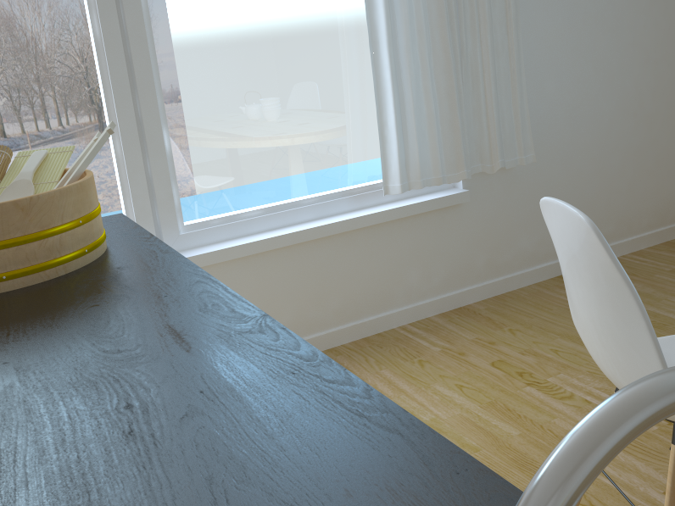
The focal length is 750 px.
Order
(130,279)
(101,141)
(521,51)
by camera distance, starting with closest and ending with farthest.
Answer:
1. (130,279)
2. (101,141)
3. (521,51)

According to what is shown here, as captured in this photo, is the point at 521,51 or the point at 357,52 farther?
the point at 521,51

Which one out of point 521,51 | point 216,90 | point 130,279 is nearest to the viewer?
point 130,279

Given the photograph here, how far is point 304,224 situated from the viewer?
3.06 meters

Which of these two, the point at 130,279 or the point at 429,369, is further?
the point at 429,369

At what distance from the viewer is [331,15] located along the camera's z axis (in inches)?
118

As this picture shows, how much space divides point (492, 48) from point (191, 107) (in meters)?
1.30

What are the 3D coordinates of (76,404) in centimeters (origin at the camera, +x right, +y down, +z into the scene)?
(-26, 15, 75)

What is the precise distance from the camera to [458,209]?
3.38 meters

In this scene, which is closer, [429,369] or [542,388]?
[542,388]

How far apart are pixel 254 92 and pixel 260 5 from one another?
333 millimetres

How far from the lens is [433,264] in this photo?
3368 mm

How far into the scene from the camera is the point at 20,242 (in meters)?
1.15

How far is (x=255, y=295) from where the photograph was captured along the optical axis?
2984 millimetres

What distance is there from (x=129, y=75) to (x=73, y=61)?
20 centimetres

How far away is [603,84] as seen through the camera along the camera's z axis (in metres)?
3.64

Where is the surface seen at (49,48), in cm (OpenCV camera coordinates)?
(-99, -70, 253)

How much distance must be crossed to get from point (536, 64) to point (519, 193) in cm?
60

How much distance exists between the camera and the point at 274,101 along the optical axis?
2.95 metres

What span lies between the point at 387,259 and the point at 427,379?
2.05 feet

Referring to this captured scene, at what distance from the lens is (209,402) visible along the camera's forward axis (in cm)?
72

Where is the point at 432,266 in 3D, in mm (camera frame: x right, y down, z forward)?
(423, 59, 3368)

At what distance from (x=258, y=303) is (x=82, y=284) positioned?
6.08 ft
